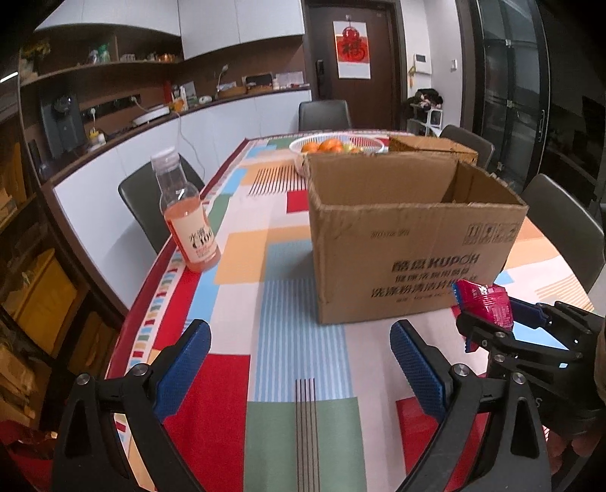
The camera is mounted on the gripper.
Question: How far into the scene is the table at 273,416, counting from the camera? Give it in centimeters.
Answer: Roughly 18.8 centimeters from the viewpoint.

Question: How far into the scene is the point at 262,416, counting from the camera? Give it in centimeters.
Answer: Roughly 18.8 centimeters from the viewpoint.

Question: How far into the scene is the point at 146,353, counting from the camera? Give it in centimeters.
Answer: Roughly 23.8 centimeters from the viewpoint.

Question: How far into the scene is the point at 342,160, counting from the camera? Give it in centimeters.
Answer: Roughly 27.2 centimeters from the viewpoint.

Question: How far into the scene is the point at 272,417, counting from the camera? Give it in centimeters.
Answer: Roughly 18.7 centimeters from the viewpoint.

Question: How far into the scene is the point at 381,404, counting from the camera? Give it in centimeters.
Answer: Roughly 18.5 centimeters from the viewpoint.

